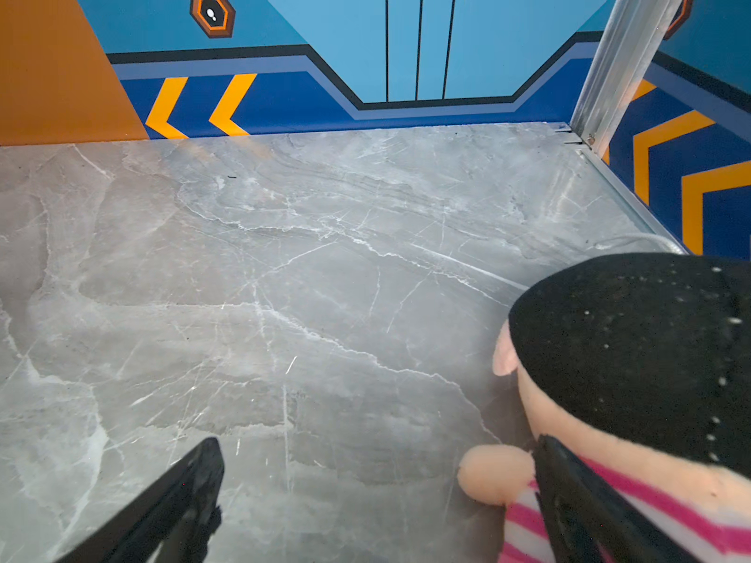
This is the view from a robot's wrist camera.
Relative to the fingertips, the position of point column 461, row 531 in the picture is lower.
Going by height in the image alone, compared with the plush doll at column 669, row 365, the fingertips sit lower.
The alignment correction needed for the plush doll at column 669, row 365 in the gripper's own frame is 0.094 metres right and 0.017 metres up.
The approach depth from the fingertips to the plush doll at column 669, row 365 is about 0.016 metres.
